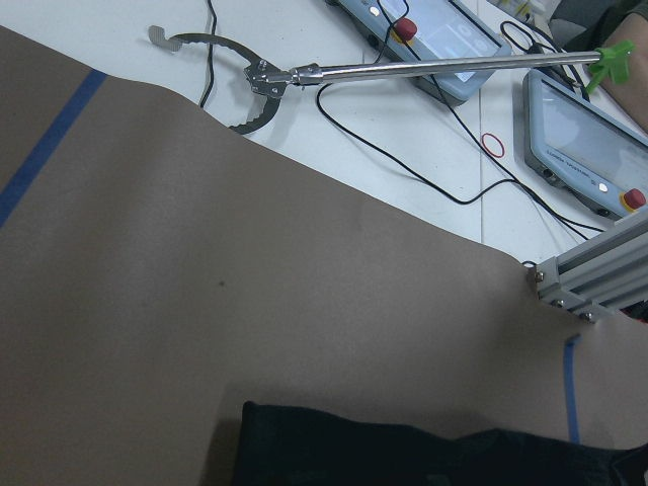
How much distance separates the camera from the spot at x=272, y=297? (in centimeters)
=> 26.7 cm
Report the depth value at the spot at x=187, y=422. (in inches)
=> 8.6 in
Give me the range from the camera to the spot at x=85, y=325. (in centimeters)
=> 21.8 cm
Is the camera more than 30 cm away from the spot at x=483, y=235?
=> Yep
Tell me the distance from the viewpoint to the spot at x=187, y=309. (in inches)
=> 9.5 in
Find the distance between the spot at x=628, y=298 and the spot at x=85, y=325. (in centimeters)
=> 35.7 cm
